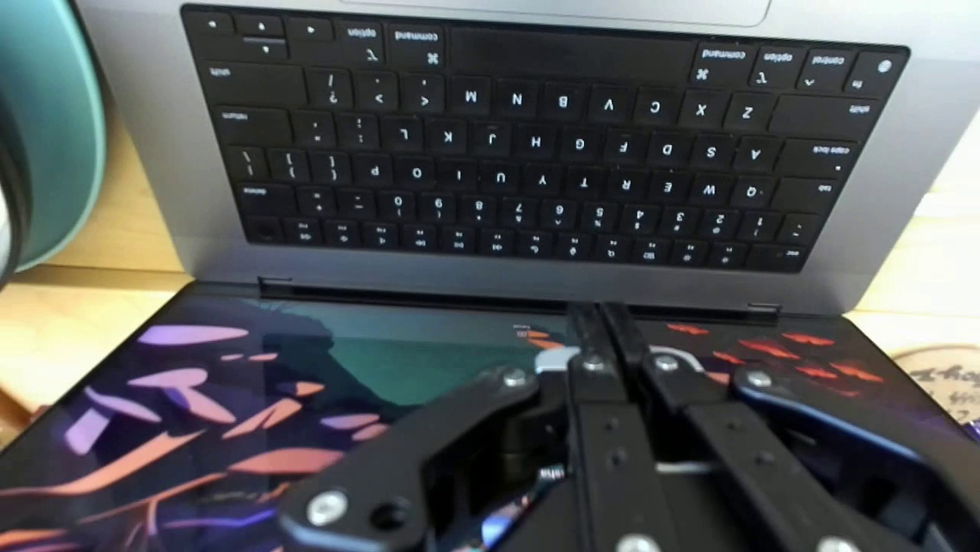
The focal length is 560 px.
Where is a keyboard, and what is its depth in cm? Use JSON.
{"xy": [430, 136], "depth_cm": 24.1}
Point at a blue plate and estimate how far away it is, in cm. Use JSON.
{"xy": [49, 83], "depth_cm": 22.1}
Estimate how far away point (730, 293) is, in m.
0.295
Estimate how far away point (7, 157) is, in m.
0.204
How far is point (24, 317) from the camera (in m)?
0.315
